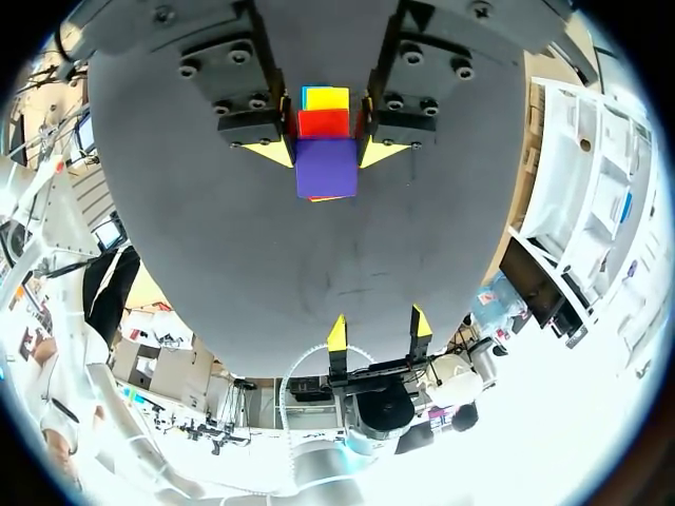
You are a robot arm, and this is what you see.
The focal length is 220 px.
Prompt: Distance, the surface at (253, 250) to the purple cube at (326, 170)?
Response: Around 0.242 m

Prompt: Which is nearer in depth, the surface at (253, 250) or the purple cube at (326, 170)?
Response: The purple cube at (326, 170)

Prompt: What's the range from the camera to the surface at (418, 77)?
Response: Around 0.047 m

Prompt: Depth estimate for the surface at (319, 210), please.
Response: Around 0.287 m

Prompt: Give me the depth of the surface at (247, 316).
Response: Around 0.407 m

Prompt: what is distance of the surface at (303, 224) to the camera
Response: Around 0.297 m

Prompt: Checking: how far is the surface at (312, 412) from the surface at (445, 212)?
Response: Around 2.773 m

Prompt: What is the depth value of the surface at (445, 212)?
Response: Around 0.301 m

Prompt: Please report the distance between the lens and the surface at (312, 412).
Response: Around 2.142 m

